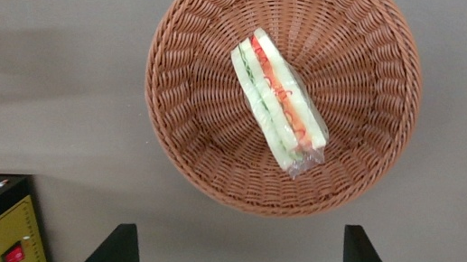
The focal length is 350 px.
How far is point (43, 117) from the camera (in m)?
0.46
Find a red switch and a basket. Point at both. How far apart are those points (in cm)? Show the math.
Red switch: pixel (9, 254), depth: about 44.0 cm
Basket: pixel (195, 32), depth: about 39.0 cm
Difference across the image: about 36.4 cm
Depth difference = 44.0 - 39.0 = 5.0 cm
Distance = sqrt(difference across the image^2 + depth difference^2) = sqrt(36.4^2 + 5.0^2) = 36.7 cm
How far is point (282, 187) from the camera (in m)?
0.44
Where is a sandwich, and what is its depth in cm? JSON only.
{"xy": [277, 102], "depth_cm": 33.1}
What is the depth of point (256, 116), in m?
0.34
